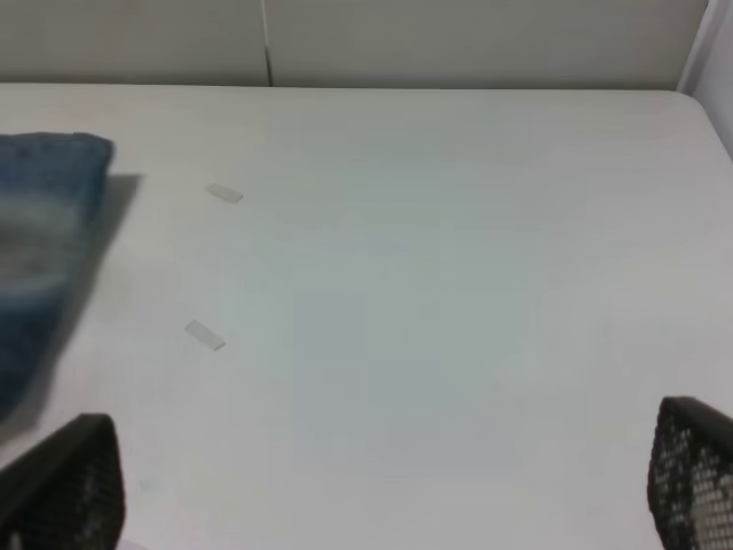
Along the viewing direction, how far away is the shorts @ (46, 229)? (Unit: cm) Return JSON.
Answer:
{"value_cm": 52.8}
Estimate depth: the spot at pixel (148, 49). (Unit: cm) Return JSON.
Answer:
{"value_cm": 73.4}
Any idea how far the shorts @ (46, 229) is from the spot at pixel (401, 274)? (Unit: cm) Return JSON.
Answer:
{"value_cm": 27.1}
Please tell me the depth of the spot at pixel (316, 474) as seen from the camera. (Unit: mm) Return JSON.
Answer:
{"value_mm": 400}
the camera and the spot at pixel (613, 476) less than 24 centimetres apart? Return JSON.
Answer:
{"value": false}
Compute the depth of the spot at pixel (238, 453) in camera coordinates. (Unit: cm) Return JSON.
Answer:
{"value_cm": 41.0}
